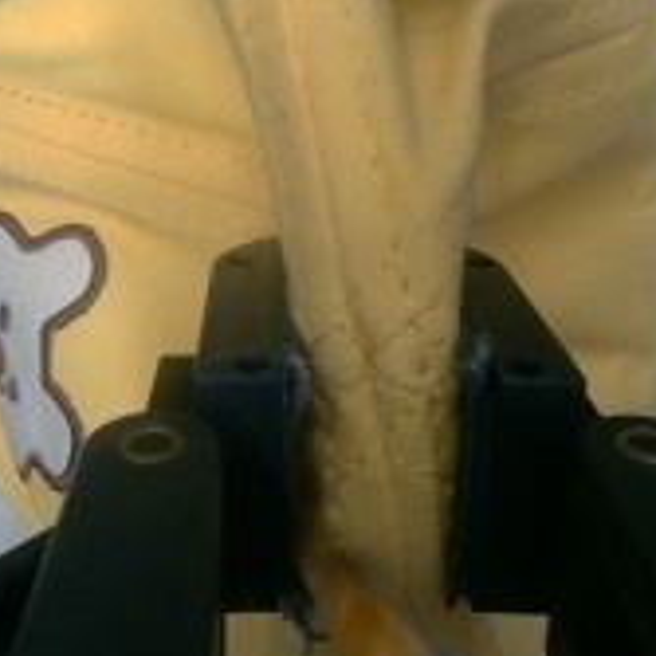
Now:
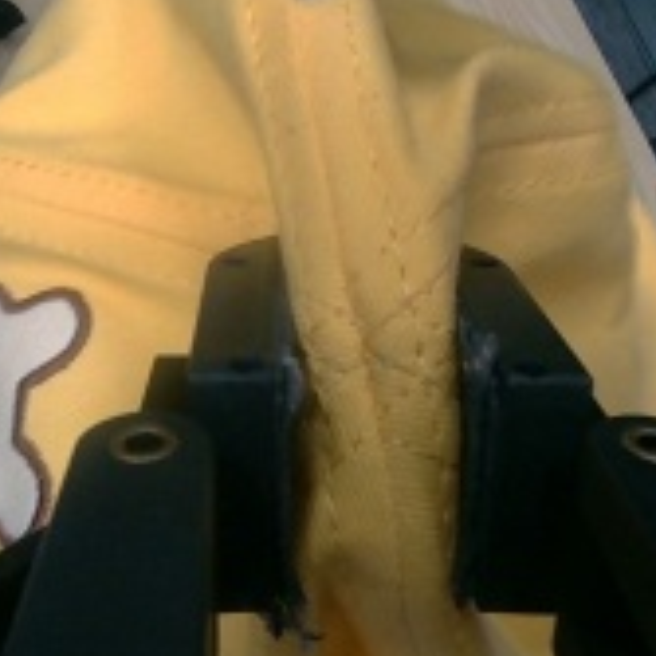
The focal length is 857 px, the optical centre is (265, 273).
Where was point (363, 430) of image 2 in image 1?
moved
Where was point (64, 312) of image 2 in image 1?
moved
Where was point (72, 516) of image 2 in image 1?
on the gripper
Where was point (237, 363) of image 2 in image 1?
on the gripper
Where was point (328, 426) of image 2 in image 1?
moved
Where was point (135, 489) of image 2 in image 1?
on the gripper
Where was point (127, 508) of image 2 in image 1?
on the gripper
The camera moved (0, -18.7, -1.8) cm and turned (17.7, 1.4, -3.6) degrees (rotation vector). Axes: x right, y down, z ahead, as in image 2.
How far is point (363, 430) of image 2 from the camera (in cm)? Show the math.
In image 1: it moved, so can't triangulate
Depth by eye ~ 8.3 cm
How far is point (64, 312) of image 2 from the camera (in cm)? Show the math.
In image 1: it moved, so can't triangulate
Depth by eye ~ 11.5 cm
